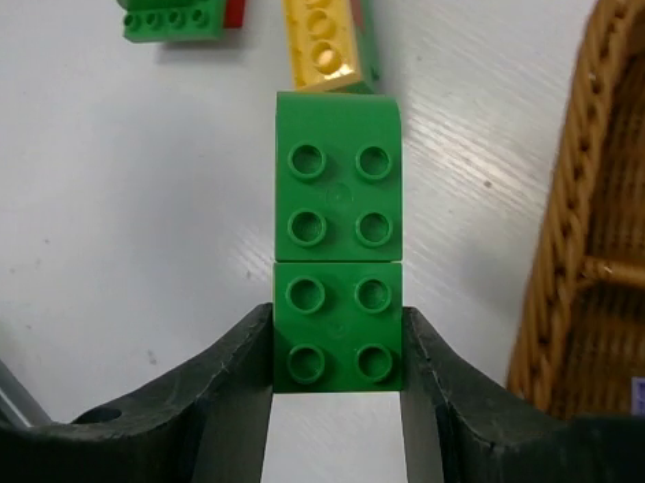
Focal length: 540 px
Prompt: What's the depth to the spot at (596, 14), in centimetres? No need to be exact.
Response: I'd say 19 cm.

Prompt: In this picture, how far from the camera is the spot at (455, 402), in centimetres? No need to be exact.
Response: About 8 cm.

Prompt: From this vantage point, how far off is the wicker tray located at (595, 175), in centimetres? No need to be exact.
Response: I'd say 19 cm.

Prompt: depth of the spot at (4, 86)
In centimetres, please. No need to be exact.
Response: Roughly 41 cm.

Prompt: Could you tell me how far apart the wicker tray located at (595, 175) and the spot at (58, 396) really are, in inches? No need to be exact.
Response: The distance is about 14 in.

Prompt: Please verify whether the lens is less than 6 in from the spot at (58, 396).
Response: No

